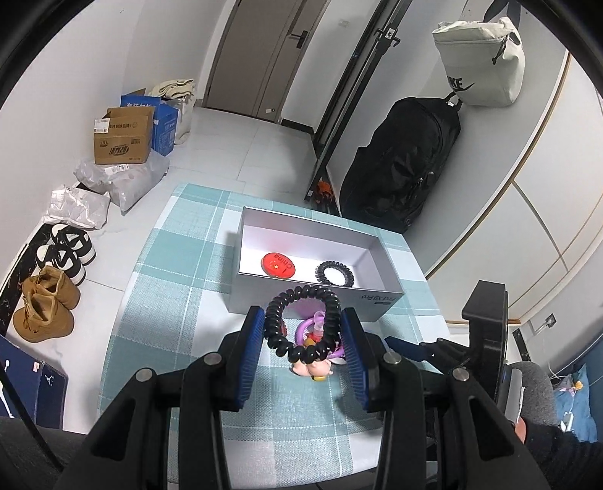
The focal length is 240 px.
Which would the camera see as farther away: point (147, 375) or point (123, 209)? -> Point (123, 209).
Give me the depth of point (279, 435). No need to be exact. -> Approx. 15 cm.
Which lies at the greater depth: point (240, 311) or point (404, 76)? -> Point (404, 76).
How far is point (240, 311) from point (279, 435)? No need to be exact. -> Approx. 12 cm.
